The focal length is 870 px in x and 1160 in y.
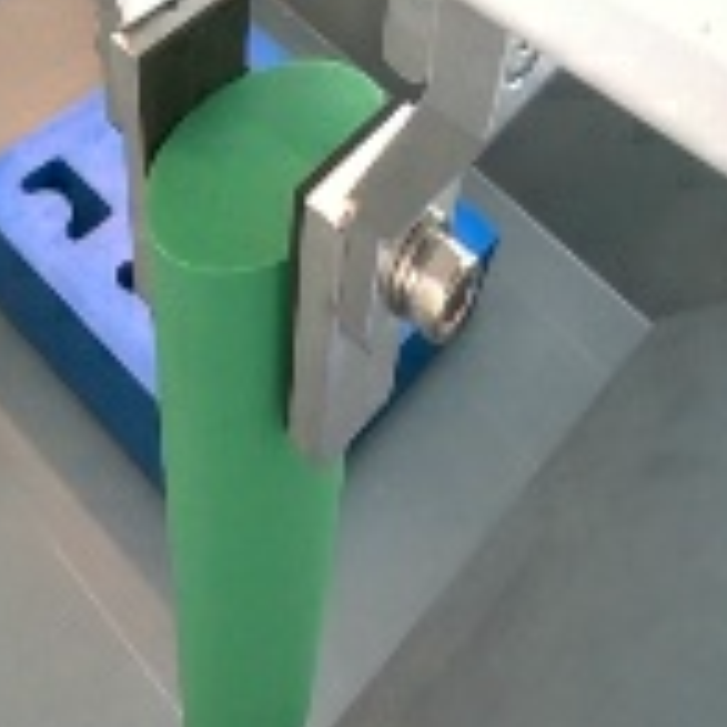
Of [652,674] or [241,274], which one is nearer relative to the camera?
[241,274]

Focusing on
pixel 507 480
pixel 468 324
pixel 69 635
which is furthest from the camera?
pixel 468 324

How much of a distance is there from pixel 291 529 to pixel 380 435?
350 mm

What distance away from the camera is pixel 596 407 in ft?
1.836

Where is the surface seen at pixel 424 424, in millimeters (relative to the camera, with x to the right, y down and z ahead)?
(35, 28, 529)

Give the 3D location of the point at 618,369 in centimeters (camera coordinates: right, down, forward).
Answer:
(16.1, 0.5, 59.3)

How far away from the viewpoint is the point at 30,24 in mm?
643

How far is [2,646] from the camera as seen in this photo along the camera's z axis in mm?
386

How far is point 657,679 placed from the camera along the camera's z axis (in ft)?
1.109

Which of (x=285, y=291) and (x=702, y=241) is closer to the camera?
(x=285, y=291)

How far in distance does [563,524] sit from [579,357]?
0.148 metres

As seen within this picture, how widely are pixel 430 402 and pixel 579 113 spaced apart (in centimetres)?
19.4

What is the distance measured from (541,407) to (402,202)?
463 mm

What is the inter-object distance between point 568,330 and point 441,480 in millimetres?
145

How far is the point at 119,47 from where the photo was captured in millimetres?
129

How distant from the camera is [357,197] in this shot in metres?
0.114

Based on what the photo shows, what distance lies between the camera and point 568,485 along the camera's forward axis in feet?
1.619

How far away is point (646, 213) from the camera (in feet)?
2.015

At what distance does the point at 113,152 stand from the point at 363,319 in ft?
1.410

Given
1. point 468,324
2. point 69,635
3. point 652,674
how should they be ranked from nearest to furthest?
point 652,674
point 69,635
point 468,324

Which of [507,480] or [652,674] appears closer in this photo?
[652,674]

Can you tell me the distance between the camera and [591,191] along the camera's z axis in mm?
630

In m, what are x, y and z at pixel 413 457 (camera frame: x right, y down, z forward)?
(0.028, 0.042, 0.512)
